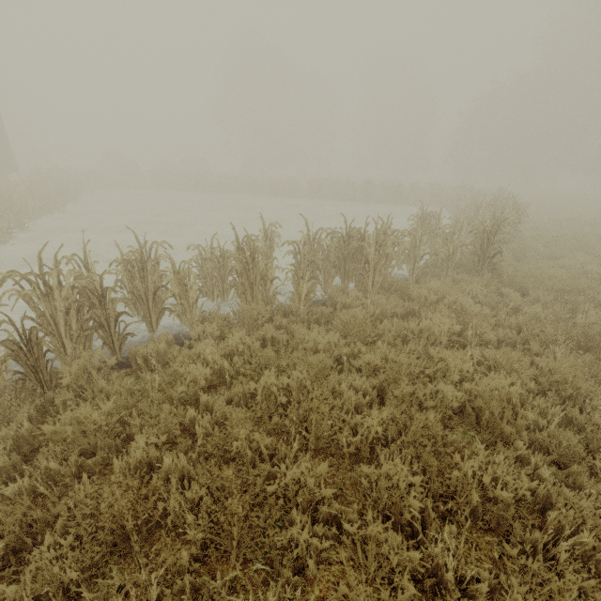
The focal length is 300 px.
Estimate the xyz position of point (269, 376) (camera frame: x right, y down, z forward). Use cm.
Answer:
(-41, 101, 401)

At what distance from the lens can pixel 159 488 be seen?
2816 millimetres

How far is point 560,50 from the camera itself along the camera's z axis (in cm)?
2867

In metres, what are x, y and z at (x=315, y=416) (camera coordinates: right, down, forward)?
(0.17, 1.33, 3.44)

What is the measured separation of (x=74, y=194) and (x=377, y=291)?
2425 centimetres

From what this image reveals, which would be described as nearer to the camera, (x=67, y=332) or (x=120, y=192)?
(x=67, y=332)

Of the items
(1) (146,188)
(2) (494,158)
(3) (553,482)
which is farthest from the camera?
(2) (494,158)

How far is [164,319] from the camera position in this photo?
6.66 m

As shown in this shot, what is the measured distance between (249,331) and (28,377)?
3.14 metres

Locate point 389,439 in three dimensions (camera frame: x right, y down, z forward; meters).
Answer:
(1.03, 1.63, 3.50)

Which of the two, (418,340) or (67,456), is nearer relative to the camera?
(67,456)

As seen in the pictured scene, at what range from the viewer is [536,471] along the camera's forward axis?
3.23 meters

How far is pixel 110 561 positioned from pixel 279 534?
147 cm

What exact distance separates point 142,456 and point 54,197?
1975cm

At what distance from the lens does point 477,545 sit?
2.75 metres

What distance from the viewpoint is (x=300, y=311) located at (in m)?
6.14

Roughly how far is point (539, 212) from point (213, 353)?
2352cm

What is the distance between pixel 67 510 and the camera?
272 centimetres

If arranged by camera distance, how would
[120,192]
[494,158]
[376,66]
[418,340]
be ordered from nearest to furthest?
[418,340]
[120,192]
[494,158]
[376,66]

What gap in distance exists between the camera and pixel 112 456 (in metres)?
3.45

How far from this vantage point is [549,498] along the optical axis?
2.95m
